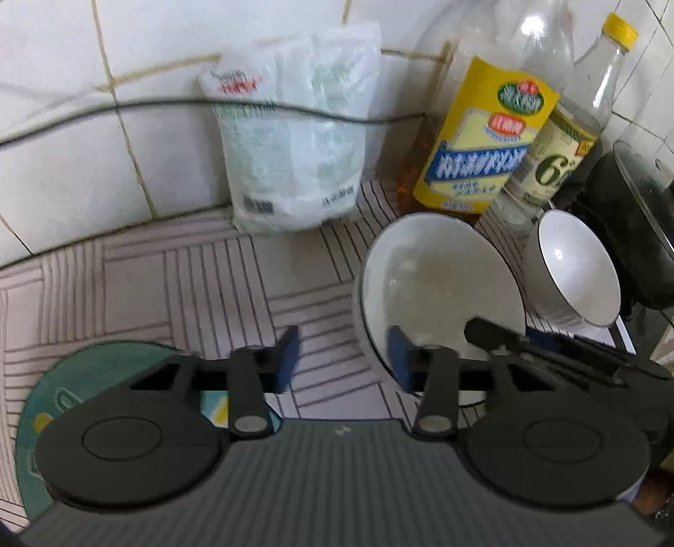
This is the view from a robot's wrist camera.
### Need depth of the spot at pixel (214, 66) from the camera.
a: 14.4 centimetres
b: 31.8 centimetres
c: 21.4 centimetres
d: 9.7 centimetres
a: 14.4 centimetres

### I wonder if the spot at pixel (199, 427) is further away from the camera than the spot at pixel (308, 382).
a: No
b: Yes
a: No

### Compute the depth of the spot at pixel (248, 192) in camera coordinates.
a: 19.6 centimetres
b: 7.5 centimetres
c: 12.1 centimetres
a: 19.6 centimetres

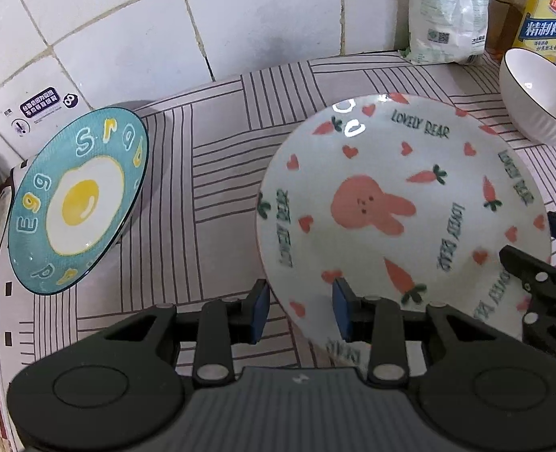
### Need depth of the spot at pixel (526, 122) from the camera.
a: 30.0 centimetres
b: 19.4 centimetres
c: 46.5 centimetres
b: 19.4 centimetres

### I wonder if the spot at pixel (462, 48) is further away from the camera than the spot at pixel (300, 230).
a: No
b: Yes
b: Yes

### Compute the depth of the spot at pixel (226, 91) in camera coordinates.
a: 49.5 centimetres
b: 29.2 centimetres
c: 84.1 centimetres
b: 29.2 centimetres

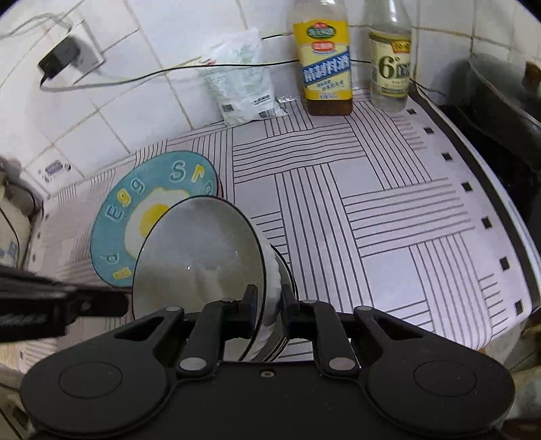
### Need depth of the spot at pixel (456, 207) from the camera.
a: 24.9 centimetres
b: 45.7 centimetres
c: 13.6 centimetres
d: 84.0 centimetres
a: 24.9 centimetres

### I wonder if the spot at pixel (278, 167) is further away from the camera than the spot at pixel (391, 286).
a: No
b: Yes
b: Yes

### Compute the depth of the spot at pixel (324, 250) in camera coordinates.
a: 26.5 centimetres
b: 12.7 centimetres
a: 26.5 centimetres

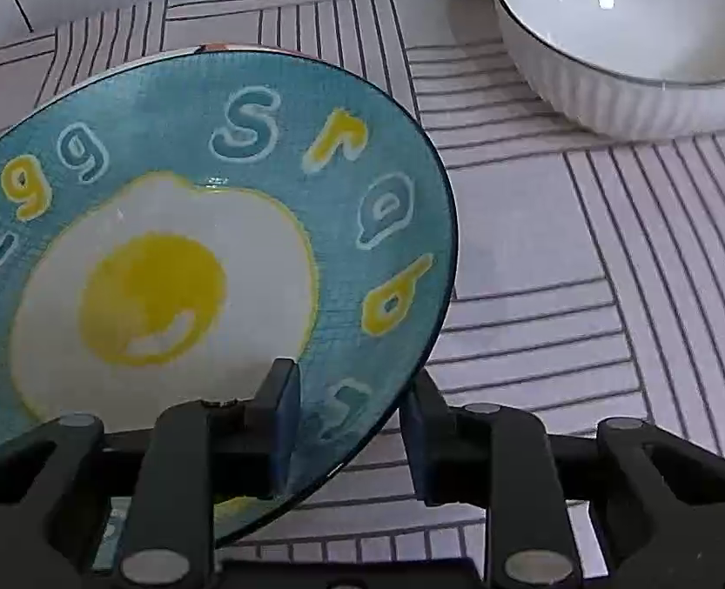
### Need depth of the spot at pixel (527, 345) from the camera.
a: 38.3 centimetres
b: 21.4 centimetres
b: 21.4 centimetres

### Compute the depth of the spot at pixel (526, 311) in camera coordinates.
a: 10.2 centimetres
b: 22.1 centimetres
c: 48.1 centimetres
b: 22.1 centimetres

